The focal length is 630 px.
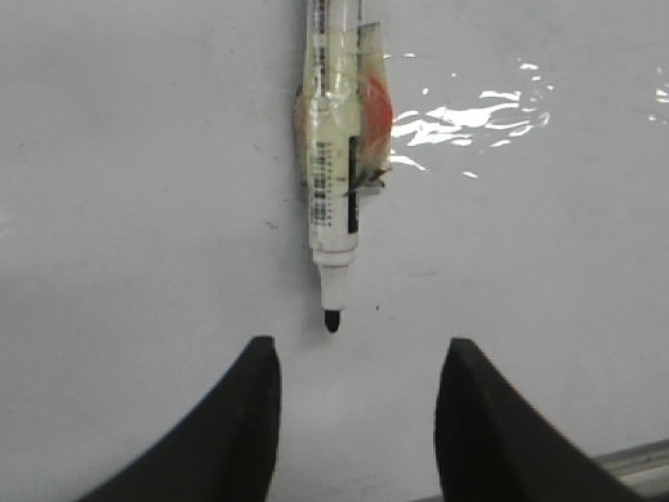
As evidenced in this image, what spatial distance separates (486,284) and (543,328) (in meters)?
0.026

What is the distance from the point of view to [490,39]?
196mm

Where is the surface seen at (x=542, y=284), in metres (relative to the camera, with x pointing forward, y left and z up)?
(0.215, -0.070, -0.011)

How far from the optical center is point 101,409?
21.2 cm

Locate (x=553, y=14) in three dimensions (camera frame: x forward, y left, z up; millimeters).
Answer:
(196, -70, 75)

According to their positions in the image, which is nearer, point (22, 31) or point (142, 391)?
point (22, 31)

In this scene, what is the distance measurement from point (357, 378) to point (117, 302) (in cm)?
8.1

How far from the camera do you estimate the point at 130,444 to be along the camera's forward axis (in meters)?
0.216

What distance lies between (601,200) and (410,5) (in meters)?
0.090

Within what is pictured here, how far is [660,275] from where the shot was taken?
0.218m

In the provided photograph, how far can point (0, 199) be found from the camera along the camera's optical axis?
0.644ft

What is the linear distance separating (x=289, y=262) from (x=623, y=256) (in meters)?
0.113

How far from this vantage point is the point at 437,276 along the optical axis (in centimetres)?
21.1

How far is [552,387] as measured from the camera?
0.733ft

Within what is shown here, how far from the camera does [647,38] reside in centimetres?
20.0

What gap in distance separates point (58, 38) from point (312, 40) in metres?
0.077

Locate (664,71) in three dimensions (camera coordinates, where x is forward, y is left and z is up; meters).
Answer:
(0.202, -0.108, 0.059)

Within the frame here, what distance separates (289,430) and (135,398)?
0.166 ft

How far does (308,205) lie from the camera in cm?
18.5

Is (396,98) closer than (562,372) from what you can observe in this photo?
Yes
